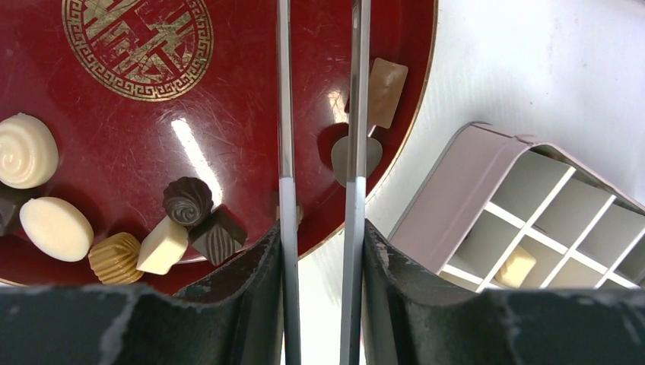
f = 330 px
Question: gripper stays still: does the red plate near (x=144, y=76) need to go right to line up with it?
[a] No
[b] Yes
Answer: [b]

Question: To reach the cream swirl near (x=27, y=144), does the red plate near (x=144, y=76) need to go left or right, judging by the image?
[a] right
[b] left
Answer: [b]

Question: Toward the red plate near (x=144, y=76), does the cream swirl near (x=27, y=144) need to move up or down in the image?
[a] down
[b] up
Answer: [b]

